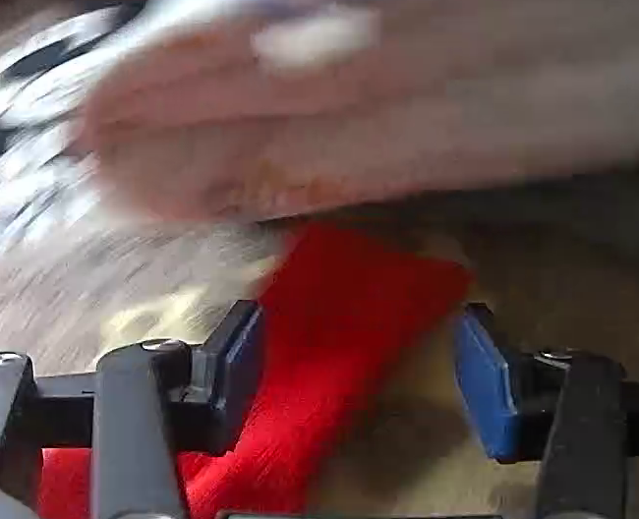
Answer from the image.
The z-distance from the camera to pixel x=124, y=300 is 10 inches.
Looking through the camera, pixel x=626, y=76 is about 6 inches away.
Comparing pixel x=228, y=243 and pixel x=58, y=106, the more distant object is pixel x=58, y=106.
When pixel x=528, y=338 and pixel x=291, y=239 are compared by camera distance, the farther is pixel x=291, y=239.
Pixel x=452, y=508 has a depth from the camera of 6 inches.
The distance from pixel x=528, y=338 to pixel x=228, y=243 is 5 inches.
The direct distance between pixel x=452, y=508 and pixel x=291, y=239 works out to 4 inches.
